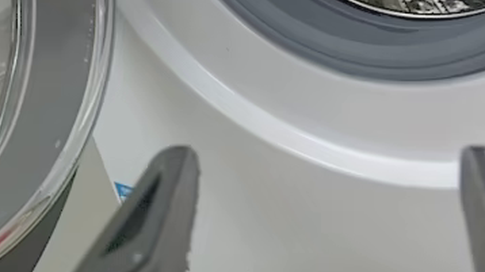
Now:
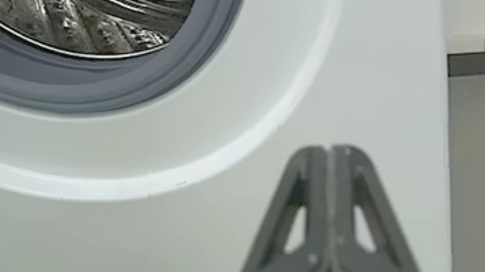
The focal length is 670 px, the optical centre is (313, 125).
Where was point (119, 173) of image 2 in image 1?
[393, 153]
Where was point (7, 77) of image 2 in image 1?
[295, 21]
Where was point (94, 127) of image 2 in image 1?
[378, 96]
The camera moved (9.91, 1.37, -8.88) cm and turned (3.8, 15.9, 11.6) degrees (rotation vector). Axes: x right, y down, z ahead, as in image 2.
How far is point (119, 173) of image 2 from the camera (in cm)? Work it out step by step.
In image 1: (393, 153)
Lens distortion: small
Corrected for the turn = (393, 153) rotated by (-3.8, -15.9, -11.6) degrees = (216, 200)
Shift in x = 216 − 119 = 97 px
Pixels from centre = 216 − 313 = -97 px
Depth = (focal length × move right − pixels from centre × move ahead) / shift = (670 × 9.91 − (-97) × (-8.88)) / 97 = (6639.7 − 861.36) / 97 = 5778.34 / 97 = 59.6 cm
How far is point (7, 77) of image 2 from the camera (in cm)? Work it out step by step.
In image 1: (295, 21)
Lens distortion: small
Corrected for the turn = (295, 21) rotated by (-3.8, -15.9, -11.6) degrees = (87, 87)
Shift in x = 87 − 7 = 80 px
Pixels from centre = 87 − 313 = -226 px
Depth = (focal length × move right − pixels from centre × move ahead) / shift = (670 × 9.91 − (-226) × (-8.88)) / 80 = (6639.7 − 2006.88) / 80 = 4632.82 / 80 = 57.9 cm
